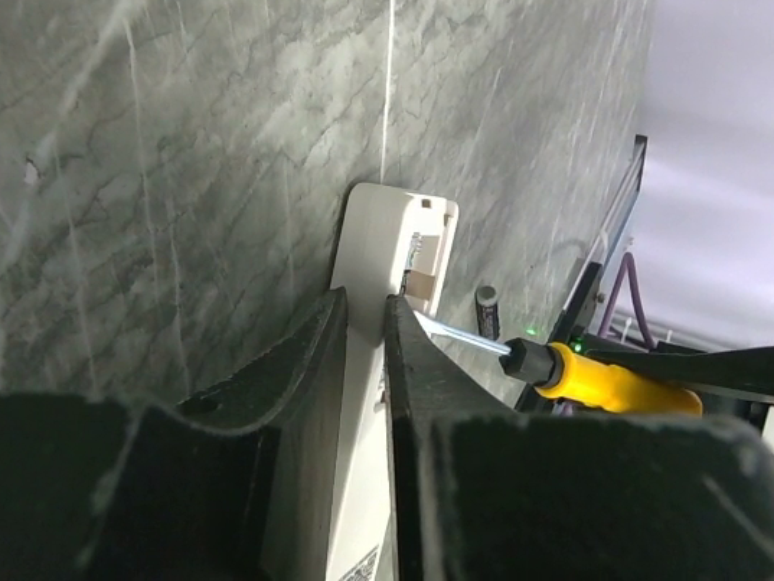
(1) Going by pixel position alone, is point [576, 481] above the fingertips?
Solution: no
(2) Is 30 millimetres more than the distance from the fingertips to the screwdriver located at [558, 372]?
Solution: no
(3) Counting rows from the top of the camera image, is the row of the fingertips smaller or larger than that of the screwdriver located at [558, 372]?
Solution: smaller
